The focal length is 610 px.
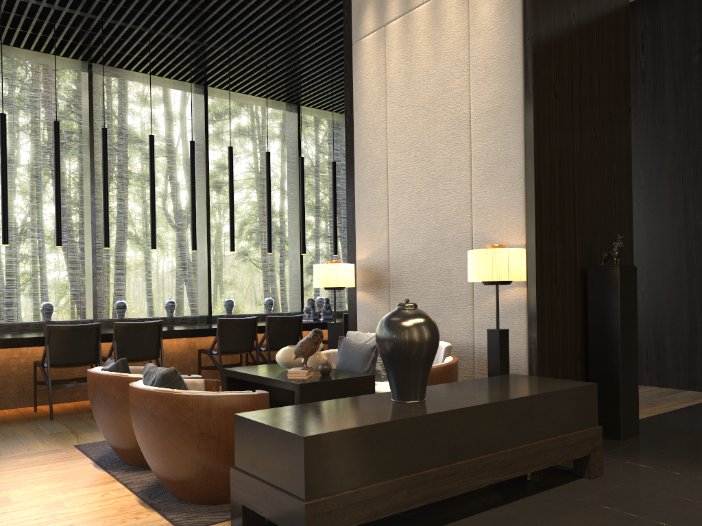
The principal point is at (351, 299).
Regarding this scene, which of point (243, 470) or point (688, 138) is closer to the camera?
point (243, 470)

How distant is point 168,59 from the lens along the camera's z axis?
7.46m

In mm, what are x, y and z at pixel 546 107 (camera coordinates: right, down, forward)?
(1338, -1312, 4148)

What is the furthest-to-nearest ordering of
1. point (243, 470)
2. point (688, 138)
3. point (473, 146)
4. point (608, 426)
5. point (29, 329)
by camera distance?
point (29, 329)
point (688, 138)
point (473, 146)
point (608, 426)
point (243, 470)

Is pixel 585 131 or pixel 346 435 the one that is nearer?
pixel 346 435

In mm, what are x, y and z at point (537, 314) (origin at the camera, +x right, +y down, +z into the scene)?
(1253, 106, 4072)

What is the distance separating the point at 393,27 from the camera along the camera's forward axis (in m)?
5.20

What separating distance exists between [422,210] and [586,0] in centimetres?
193

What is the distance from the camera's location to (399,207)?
5.18 meters

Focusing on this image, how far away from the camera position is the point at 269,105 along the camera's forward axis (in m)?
9.19

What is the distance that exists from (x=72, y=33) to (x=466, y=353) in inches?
218

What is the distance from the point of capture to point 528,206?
4125 mm

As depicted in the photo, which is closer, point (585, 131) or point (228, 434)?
point (228, 434)

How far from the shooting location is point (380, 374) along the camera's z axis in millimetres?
4789

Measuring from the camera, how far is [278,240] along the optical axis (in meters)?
23.9

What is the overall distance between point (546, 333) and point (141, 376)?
8.63 ft

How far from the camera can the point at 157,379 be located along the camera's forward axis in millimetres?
2996

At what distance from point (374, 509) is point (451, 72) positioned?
351 cm

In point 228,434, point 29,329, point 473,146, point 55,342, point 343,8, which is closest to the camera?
point 228,434

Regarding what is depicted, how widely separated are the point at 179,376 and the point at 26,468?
1526mm

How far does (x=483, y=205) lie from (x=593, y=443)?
6.20 ft

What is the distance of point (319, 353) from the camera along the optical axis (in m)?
4.02

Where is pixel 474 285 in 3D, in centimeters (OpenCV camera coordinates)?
(92, -10, 454)
